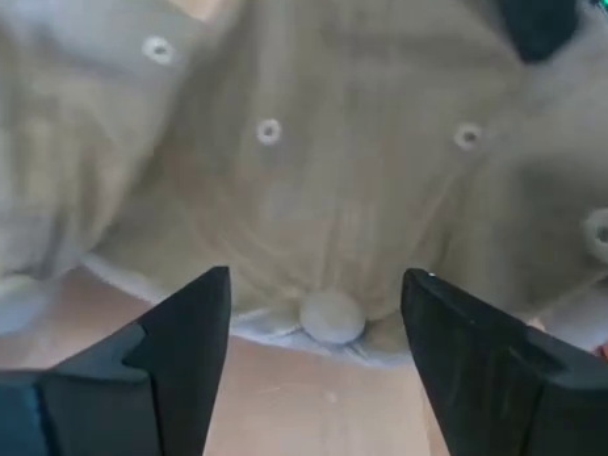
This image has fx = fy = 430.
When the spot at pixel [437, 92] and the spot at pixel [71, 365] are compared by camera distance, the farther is the spot at pixel [437, 92].
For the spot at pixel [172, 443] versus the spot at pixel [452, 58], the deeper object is the spot at pixel [452, 58].
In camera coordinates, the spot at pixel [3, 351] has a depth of 122 millimeters.
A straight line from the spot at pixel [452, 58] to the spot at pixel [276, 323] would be 99 millimeters long.
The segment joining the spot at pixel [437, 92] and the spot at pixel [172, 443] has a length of 123 millimeters.
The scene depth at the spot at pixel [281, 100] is 144 millimeters.
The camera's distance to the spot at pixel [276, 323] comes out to 133 millimeters.
